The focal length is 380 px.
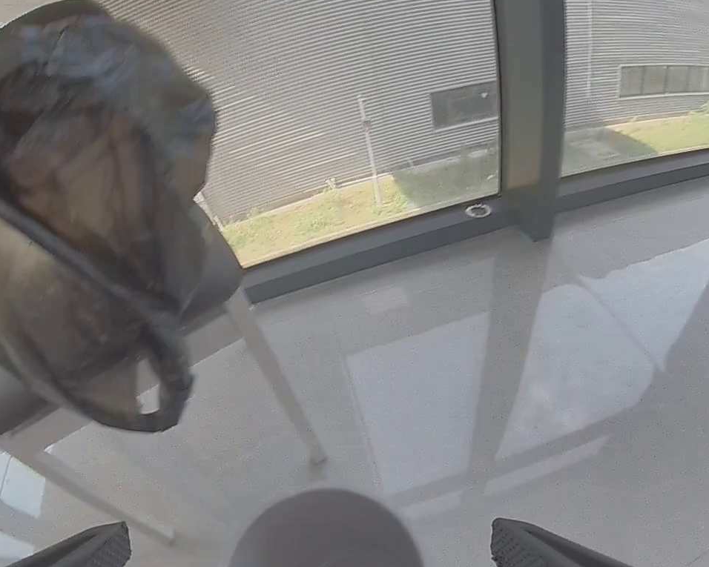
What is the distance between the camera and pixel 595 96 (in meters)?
0.955

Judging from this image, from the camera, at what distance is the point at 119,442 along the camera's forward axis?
2.407ft

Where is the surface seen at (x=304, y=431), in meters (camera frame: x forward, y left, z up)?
(0.564, 0.076, -0.232)

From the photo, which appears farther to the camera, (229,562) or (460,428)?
(460,428)

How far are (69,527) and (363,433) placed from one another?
678mm

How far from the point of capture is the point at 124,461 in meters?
0.690

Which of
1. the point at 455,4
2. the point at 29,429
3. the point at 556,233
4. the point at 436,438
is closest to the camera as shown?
the point at 29,429

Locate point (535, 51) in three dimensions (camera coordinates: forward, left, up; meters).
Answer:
(0.728, -0.388, 0.495)

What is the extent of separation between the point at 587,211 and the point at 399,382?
32.11 inches

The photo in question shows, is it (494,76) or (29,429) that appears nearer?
(29,429)

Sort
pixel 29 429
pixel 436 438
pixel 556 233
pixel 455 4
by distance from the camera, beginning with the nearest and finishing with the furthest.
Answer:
pixel 29 429 < pixel 436 438 < pixel 455 4 < pixel 556 233

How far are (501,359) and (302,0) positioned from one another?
831 mm

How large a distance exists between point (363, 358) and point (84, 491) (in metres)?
0.585

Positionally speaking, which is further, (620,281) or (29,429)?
(620,281)

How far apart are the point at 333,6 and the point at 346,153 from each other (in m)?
0.335

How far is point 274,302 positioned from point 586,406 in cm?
77.2

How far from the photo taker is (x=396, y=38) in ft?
2.573

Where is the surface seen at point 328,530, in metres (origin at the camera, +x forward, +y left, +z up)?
(0.433, 0.028, -0.320)

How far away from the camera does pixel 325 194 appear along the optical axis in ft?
3.187

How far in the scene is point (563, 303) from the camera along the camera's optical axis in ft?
2.716

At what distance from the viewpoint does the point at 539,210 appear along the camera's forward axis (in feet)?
3.102

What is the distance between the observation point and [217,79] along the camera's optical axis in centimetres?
74.5

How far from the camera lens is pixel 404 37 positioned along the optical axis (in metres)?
0.788
